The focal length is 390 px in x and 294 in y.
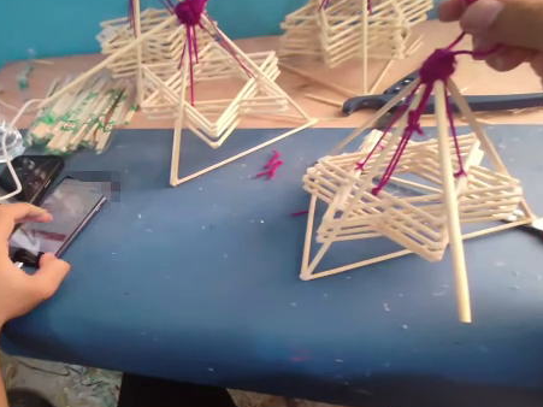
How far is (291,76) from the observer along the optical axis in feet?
1.929

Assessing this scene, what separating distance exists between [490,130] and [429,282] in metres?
0.247

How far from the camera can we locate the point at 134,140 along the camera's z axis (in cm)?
49.8

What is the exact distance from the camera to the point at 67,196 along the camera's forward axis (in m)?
0.613

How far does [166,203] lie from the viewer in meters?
0.407

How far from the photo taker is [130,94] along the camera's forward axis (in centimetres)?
57.9

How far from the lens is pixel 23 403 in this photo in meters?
0.919

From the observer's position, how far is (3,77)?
69.1 centimetres

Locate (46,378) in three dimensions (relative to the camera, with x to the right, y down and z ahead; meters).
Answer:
(-0.692, 0.713, 0.991)

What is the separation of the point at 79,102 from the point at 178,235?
339mm

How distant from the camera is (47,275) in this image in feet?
0.980

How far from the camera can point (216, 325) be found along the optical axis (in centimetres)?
29.6

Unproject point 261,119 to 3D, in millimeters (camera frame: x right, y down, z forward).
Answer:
(-17, -133, 521)

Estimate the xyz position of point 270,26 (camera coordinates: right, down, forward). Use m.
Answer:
(-0.012, -0.344, 0.676)
